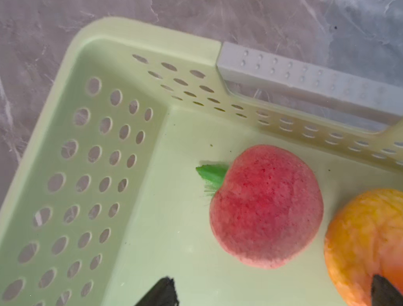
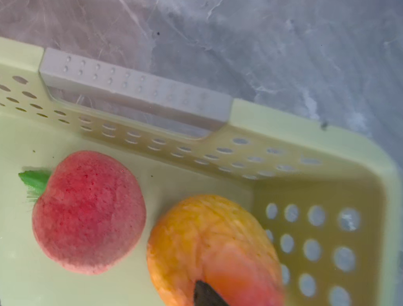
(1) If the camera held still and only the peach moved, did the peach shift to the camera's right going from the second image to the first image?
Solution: yes
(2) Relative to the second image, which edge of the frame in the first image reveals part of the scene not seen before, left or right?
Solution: left
